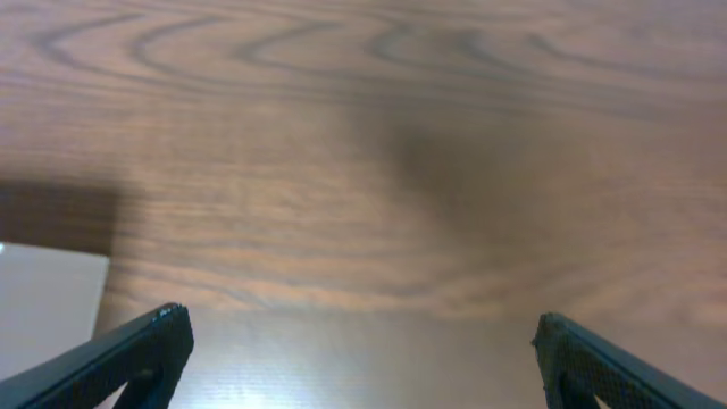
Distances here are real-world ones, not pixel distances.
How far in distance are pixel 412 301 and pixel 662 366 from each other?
21.8 centimetres

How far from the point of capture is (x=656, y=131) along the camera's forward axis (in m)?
0.362

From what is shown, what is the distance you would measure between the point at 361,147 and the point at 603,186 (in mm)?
233

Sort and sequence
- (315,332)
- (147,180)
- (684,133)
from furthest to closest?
(684,133) → (147,180) → (315,332)

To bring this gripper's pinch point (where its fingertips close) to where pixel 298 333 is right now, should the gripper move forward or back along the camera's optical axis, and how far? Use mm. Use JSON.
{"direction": "forward", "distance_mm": 213}

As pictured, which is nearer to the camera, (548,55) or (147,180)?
(147,180)

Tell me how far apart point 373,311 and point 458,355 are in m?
0.080

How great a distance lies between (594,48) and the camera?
383 mm

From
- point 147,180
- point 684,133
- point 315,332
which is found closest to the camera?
point 315,332

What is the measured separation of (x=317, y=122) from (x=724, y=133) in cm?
40.3

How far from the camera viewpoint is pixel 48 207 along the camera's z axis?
0.327 meters

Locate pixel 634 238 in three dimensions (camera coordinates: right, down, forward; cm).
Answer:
(25.2, 3.2, 33.6)

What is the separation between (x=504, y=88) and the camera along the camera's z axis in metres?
0.369

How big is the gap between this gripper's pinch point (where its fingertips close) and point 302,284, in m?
0.231

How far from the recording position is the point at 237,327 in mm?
308

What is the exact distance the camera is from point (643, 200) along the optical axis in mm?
345

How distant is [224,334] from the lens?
306mm

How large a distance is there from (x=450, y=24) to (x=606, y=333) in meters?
0.329

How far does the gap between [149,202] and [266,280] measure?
12.9 cm

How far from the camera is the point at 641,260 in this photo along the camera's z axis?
1.087ft

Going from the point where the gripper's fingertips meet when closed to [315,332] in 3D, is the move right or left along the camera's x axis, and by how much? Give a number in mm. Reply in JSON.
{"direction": "left", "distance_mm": 38}

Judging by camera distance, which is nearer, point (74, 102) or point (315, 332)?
point (315, 332)

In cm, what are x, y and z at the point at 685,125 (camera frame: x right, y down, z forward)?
(32.5, -7.7, 36.5)

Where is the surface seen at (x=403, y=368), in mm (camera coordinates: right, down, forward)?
(36, 137, 304)

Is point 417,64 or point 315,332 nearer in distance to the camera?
point 315,332

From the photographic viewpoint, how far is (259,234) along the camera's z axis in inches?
12.87

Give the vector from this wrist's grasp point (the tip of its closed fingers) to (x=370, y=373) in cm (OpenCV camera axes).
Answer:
(0.9, 10.5, 20.8)
